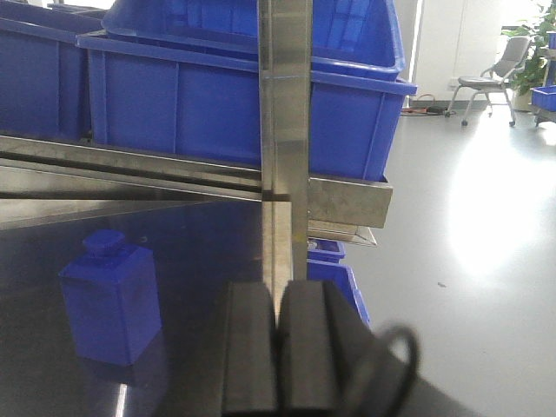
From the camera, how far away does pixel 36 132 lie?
26.84 inches

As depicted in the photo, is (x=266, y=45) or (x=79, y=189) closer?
(x=266, y=45)

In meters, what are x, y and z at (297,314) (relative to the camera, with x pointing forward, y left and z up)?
(0.100, -0.005, -0.028)

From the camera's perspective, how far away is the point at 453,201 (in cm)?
236.9

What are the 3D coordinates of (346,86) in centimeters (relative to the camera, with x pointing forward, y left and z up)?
(58.0, -9.5, 14.5)

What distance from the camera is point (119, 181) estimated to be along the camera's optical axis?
1.924ft

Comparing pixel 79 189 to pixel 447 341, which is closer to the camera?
pixel 79 189

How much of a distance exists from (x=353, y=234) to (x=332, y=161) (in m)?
0.125

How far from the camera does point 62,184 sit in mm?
588

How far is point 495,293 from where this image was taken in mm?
1592

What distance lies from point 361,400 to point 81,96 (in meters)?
0.704

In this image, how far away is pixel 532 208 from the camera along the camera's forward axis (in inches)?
90.36

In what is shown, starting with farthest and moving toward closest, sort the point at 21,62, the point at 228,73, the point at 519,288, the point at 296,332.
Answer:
the point at 519,288 → the point at 21,62 → the point at 228,73 → the point at 296,332

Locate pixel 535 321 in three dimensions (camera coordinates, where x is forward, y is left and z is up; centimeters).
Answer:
(144.3, -86.9, -43.1)

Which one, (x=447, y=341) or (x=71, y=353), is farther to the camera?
(x=447, y=341)

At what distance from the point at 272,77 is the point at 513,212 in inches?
84.00

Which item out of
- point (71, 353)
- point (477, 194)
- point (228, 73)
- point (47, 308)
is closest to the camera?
point (71, 353)

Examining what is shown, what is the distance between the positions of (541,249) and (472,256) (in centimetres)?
33.1

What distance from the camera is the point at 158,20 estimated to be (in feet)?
2.604

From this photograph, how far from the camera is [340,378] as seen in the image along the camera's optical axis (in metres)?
0.082

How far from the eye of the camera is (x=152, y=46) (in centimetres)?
57.3

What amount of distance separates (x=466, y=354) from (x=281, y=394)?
1.428m

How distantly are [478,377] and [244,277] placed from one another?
3.680 feet
